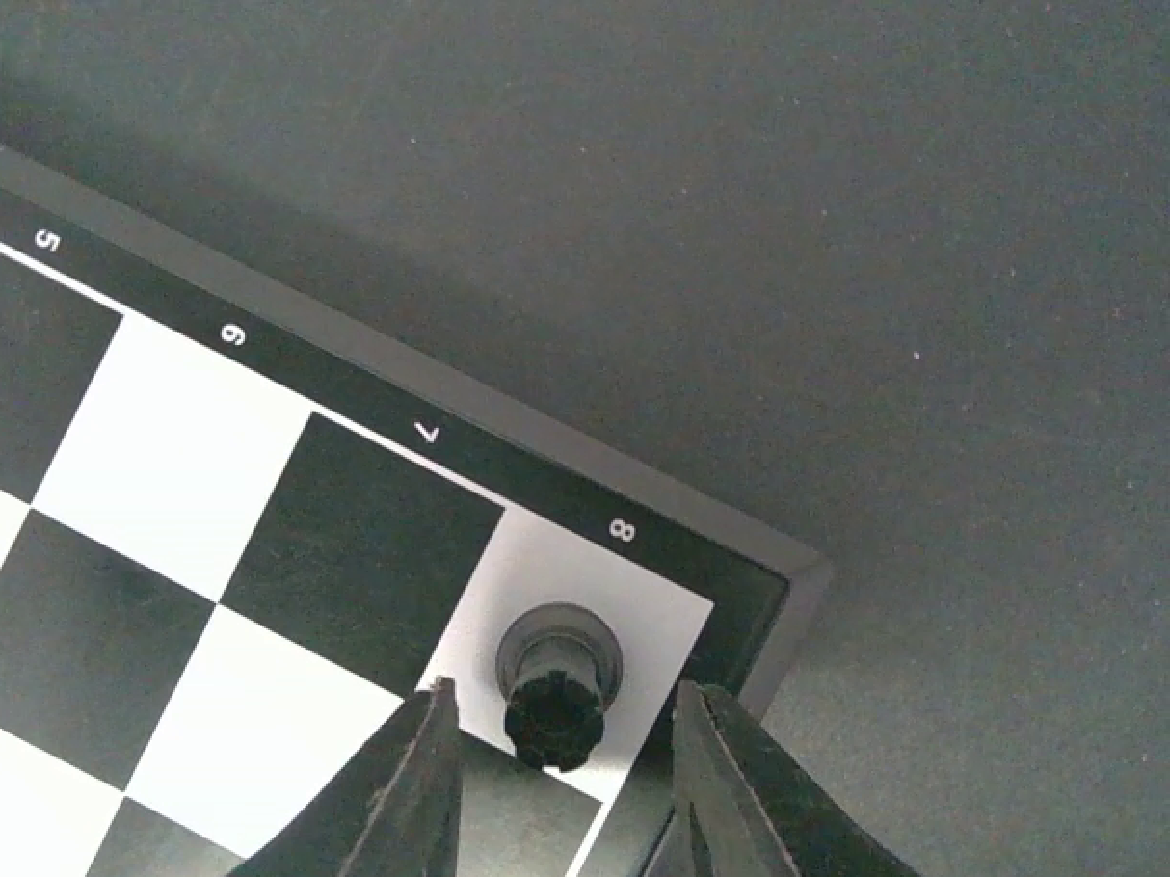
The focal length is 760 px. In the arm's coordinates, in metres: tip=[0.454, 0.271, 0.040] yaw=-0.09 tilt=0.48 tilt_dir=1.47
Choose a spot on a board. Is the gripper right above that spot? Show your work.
Board: at (220, 538)
Where the gripper would land: (567, 727)
Offset right in the picture ~ -0.050 m
Offset up in the picture ~ 0.023 m
Picture right, in the arm's axes = (cos(yaw), sin(yaw)) = (cos(-0.09), sin(-0.09)) = (0.996, -0.090)
Picture up, in the arm's axes = (-sin(yaw), cos(yaw)) = (0.090, 0.996)
Move = offset right * picture right + offset up * picture up = -0.050 * (0.996, -0.090) + 0.023 * (0.090, 0.996) = (-0.048, 0.027) m
Target = tip + move = (0.454, 0.271) + (-0.048, 0.027) = (0.406, 0.298) m
Length of the move = sqrt((-0.048)**2 + 0.027**2) = 0.055 m
Lined up (within 0.02 m)? 0.055 >= 0.02, so no
